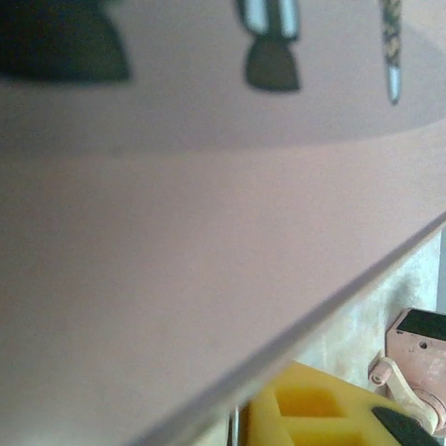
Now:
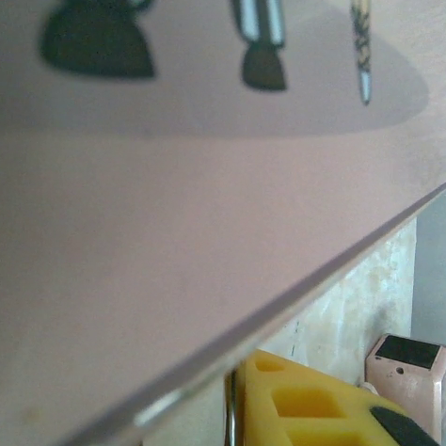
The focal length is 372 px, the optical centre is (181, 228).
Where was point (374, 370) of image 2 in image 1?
[396, 344]
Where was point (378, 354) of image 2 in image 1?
[400, 328]
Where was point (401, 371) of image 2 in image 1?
[424, 345]
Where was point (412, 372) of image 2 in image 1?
[436, 346]
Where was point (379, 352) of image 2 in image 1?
[401, 326]
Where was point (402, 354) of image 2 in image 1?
[425, 328]
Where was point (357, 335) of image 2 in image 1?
[376, 308]
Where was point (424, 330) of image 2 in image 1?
out of view
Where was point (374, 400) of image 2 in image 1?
on the gripper
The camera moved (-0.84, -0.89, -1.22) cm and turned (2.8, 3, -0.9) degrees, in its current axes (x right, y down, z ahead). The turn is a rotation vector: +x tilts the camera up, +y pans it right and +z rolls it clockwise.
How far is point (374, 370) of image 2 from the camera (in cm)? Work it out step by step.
Same point in image 1: (396, 344)
Lens distortion: small
Corrected for the turn = (396, 344) rotated by (-2.8, -3, 0.9) degrees = (372, 364)
Parallax in y = 364 − 370 = -6 px, too small to triangulate
Depth ≈ 31.5 cm
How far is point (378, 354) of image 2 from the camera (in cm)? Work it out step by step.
Same point in image 1: (400, 328)
Lens distortion: small
Corrected for the turn = (400, 328) rotated by (-2.8, -3, 0.9) degrees = (376, 348)
Parallax in y = 348 − 354 = -6 px, too small to triangulate
Depth ≈ 32.1 cm
